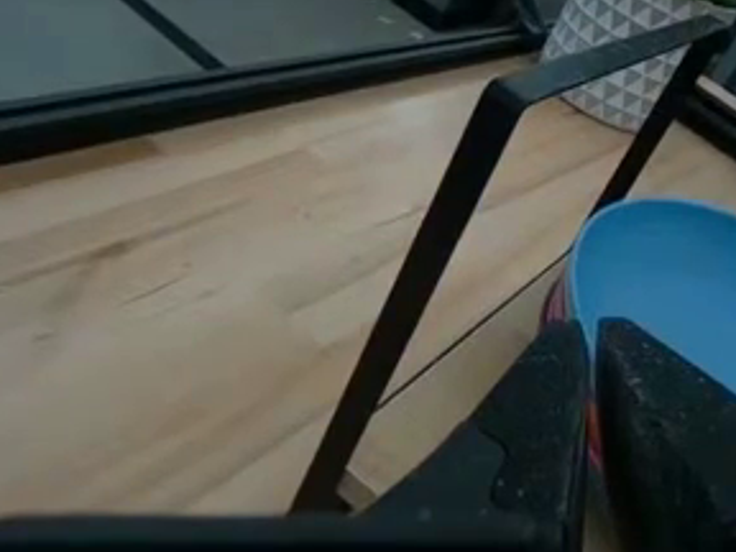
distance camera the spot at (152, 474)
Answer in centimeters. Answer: 30.0cm, roughly.
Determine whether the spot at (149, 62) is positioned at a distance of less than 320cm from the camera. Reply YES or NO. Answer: YES.
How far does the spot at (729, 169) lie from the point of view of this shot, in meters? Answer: That's 0.706m.
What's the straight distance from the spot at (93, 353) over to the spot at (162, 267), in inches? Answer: Straight line: 2.3in.
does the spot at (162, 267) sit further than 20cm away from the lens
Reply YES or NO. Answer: YES.
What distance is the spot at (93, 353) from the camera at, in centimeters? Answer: The spot at (93, 353) sits about 33.0cm away.
